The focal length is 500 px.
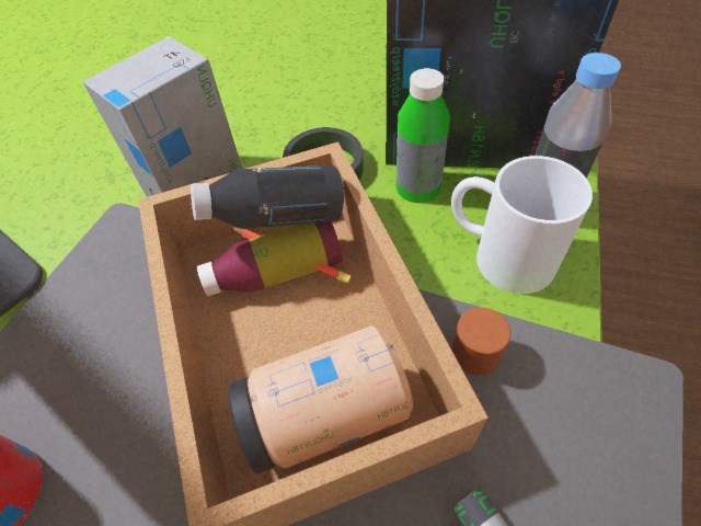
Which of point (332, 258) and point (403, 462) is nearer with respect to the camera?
point (403, 462)

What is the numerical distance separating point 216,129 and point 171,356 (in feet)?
0.826

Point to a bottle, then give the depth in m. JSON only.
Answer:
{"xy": [272, 196], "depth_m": 0.413}

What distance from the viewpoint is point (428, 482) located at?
37.8cm

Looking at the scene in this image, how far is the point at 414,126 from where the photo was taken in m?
0.468

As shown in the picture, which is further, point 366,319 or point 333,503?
point 366,319

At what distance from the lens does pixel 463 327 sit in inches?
15.93

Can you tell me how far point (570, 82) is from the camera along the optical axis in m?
0.476

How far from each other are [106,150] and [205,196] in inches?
12.02

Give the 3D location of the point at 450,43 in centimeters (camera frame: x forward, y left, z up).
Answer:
(45.5, -9.2, 20.1)

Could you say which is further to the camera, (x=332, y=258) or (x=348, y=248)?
(x=348, y=248)

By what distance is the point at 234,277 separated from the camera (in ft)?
1.485

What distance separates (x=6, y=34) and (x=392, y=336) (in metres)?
0.828

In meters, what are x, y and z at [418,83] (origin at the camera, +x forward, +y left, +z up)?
(0.445, -0.061, 0.161)

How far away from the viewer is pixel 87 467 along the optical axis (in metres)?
0.399

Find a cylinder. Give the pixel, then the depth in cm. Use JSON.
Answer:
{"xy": [481, 341], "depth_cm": 39.6}

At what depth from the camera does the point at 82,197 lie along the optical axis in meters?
0.580

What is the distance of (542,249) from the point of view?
41.5 centimetres

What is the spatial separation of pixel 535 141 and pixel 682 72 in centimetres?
215.0
